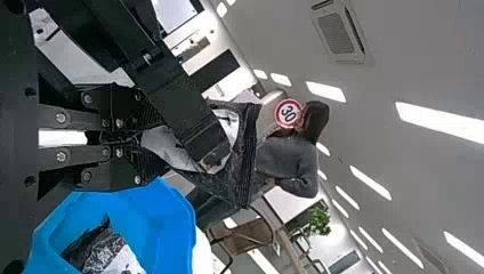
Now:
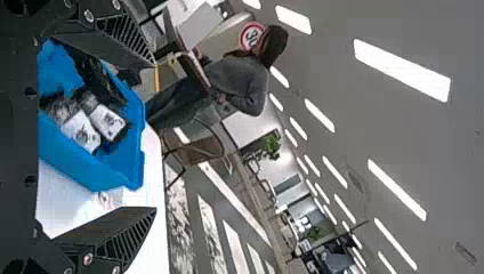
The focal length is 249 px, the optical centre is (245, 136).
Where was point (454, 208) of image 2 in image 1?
out of view
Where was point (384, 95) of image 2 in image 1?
[445, 155]
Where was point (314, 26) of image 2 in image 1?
[348, 96]
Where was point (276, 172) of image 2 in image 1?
[329, 250]
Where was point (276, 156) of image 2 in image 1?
[327, 231]
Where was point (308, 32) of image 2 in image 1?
[343, 101]
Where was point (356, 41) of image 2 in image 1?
[398, 104]
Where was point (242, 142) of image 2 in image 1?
[287, 216]
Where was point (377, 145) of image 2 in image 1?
[451, 214]
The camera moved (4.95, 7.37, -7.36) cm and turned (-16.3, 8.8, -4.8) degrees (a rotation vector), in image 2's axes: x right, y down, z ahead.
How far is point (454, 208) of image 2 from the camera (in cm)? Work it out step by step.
Match in image 1: out of view, so can't triangulate
Estimated depth ≈ 284.8 cm
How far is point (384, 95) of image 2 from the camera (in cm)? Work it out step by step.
Match in image 1: (445, 155)
Lens distortion: small
Corrected for the turn = (445, 155) rotated by (16.3, -8.8, 4.8) degrees = (391, 99)
Parallax in x = 391 − 384 = 7 px, too small to triangulate
Estimated depth ≈ 305.0 cm
